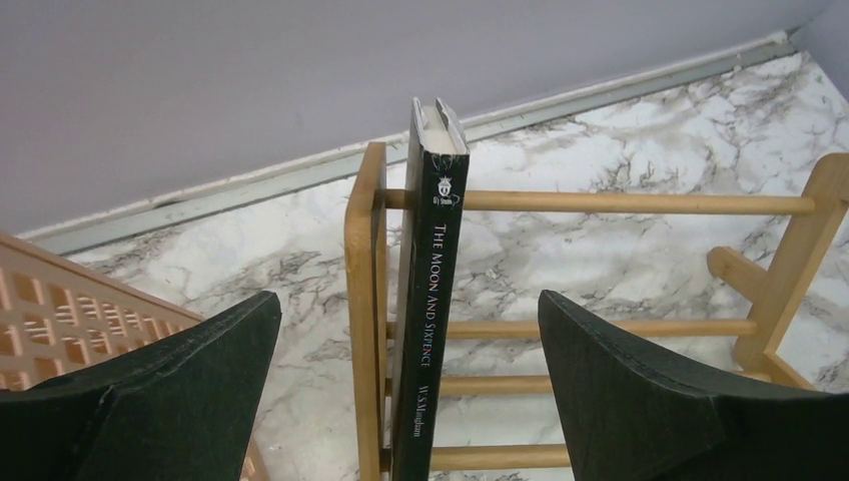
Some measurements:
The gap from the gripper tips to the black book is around 1.9in.
